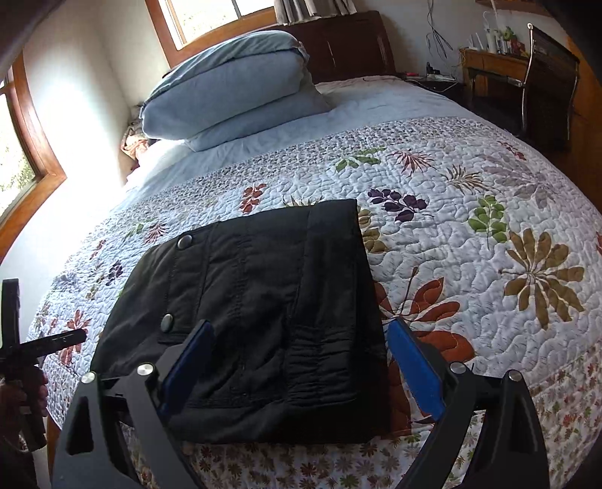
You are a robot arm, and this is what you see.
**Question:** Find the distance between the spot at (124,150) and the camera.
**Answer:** 138.1 centimetres

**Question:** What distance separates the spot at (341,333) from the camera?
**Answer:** 11.9 centimetres

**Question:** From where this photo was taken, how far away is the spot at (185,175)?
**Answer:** 70.7 centimetres

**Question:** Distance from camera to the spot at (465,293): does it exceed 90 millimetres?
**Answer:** Yes

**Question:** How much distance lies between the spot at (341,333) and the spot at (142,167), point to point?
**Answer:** 130.2 centimetres

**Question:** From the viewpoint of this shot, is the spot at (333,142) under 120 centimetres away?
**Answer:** Yes

